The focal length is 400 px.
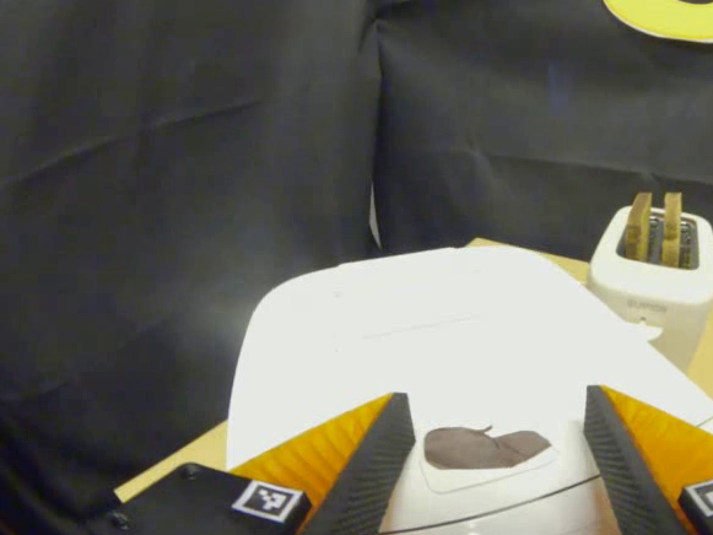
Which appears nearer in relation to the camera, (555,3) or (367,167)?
(555,3)

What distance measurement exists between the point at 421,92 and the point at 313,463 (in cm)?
83.6

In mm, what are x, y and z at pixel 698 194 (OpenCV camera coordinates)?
(564, -132, 458)

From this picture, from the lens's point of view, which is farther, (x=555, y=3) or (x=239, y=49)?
(x=239, y=49)

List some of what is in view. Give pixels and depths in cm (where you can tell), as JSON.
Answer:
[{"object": "white toaster", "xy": [655, 281], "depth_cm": 29.8}, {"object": "white rice cooker", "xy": [441, 360]}]

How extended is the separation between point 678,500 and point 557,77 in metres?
0.724

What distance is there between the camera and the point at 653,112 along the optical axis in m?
0.456

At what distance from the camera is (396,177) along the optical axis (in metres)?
0.924

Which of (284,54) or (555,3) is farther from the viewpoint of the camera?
(284,54)

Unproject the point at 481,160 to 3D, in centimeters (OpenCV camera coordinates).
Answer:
(24.9, -25.1, 74.1)

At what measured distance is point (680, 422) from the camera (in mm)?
89

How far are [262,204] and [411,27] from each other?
0.538 meters

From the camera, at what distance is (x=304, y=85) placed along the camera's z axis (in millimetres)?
745

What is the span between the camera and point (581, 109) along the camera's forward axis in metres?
0.548

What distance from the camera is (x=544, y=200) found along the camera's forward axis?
0.684 meters

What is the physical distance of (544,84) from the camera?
57.2 cm

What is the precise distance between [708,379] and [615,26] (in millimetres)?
656

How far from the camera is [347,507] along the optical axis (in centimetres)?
8.7
